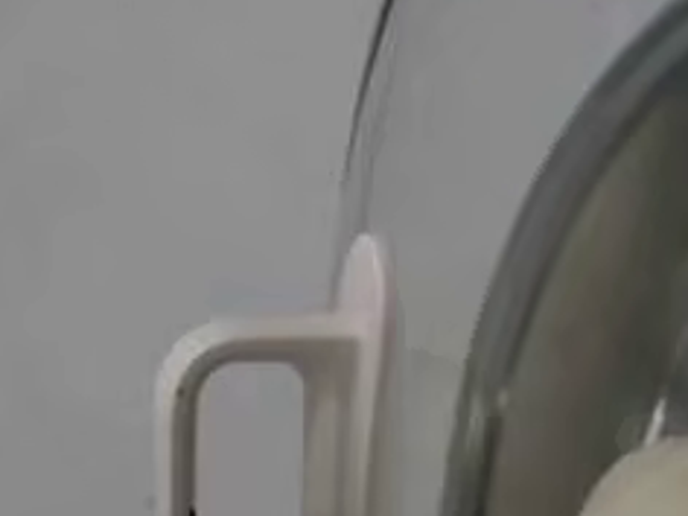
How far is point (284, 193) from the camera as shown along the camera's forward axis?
54.2 centimetres

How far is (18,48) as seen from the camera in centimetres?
50.4

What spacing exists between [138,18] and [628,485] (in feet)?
1.124

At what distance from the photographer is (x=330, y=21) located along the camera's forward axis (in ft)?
1.769

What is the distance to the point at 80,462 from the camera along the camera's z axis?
1.725 ft

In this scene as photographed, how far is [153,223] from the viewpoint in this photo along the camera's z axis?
52.8 cm

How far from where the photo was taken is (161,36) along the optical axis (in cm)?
51.9

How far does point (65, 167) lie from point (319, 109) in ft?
0.466

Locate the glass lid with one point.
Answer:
(555, 161)

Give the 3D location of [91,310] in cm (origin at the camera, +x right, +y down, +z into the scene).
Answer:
(-14.0, 2.8, 52.3)

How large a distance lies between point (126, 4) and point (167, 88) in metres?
0.049

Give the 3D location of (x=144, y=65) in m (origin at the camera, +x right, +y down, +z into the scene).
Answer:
(-0.108, -0.104, 0.518)

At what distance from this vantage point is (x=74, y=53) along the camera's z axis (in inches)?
20.05

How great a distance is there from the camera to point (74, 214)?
0.516 metres
